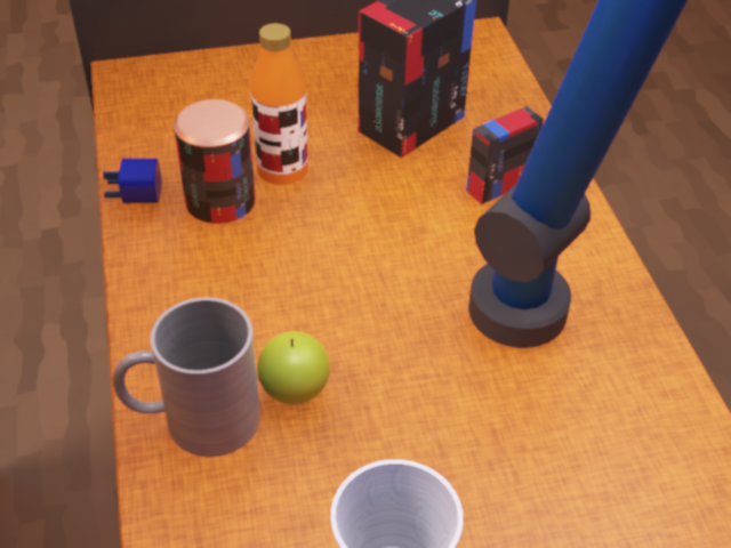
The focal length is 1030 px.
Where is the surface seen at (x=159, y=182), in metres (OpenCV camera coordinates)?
(-0.218, -0.097, 1.091)

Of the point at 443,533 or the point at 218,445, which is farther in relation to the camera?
the point at 218,445

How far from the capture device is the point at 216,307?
84.5 centimetres

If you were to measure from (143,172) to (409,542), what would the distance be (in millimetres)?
488

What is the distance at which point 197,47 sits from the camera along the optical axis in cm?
129.1

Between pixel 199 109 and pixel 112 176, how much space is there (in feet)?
0.421

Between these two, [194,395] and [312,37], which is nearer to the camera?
[194,395]

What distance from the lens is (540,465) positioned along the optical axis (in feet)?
2.833

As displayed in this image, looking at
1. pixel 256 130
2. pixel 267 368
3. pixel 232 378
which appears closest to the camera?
pixel 232 378

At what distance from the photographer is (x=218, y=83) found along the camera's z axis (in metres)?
1.243

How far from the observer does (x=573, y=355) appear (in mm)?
949

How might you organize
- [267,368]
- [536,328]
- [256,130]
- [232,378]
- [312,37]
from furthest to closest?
[312,37], [256,130], [536,328], [267,368], [232,378]

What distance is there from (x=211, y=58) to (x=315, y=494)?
0.646 m

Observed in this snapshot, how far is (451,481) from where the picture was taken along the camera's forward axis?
33.51 inches

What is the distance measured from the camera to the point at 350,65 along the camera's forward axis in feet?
4.181

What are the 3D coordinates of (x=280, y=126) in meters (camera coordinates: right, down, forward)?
(-0.087, -0.152, 1.057)

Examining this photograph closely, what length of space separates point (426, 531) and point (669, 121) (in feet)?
6.648

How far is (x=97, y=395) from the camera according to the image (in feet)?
6.400

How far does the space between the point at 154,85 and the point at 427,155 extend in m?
0.348

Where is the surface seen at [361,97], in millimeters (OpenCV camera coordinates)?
(-4, -196, 1141)

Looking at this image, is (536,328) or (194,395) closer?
(194,395)

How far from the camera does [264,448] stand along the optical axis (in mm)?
872

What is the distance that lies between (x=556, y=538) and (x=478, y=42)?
71.0 centimetres
